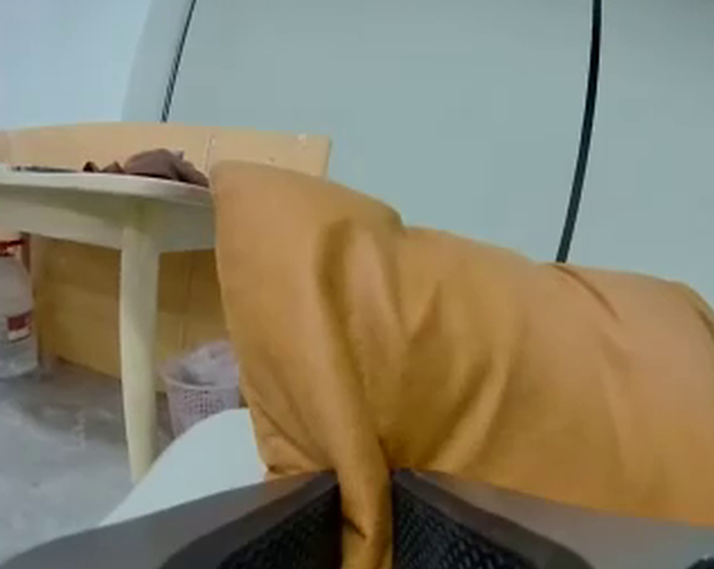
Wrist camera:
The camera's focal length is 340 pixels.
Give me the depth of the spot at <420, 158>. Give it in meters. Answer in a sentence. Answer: The distance from the camera to the spot at <420, 158> is 1.228 meters.
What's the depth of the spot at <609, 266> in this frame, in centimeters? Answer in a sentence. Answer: Relative to the camera, the spot at <609, 266> sits at a depth of 117.6 centimeters.
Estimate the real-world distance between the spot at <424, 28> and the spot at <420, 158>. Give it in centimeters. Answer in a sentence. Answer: The spot at <424, 28> and the spot at <420, 158> sit about 53.9 centimeters from each other.
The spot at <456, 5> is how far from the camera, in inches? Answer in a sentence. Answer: From the viewpoint of this photo, the spot at <456, 5> is 43.8 inches away.
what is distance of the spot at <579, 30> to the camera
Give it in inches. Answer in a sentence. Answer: The spot at <579, 30> appears at a camera distance of 41.4 inches.
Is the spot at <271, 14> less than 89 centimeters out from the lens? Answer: no
